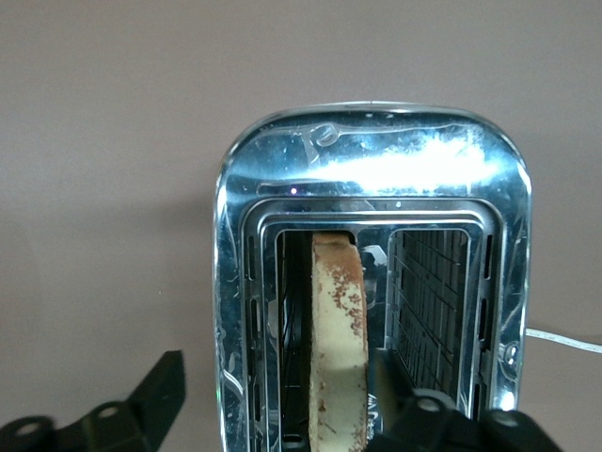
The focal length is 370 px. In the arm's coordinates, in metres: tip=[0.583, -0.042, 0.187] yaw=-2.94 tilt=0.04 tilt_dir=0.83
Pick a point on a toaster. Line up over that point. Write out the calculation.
Toaster: pixel (425, 185)
Spot straight below the gripper: (282, 341)
Gap right in the picture ≈ 0.065 m
Gap up in the picture ≈ 0.078 m
Picture right, in the arm's axes = (cos(yaw), sin(yaw)) = (cos(-2.94), sin(-2.94)) = (-0.980, -0.200)
Picture up, in the arm's axes = (-sin(yaw), cos(yaw)) = (0.200, -0.980)
Move = gap right × picture right + gap up × picture up = 0.065 × (-0.980, -0.200) + 0.078 × (0.200, -0.980) = (-0.048, -0.089) m
Goal = tip + move = (0.583, -0.042) + (-0.048, -0.089) = (0.535, -0.131) m
Length of the move = √((-0.048)² + (-0.089)²) = 0.101 m
Lined up before moving (within 0.02 m)? 0.101 ≥ 0.02, so no
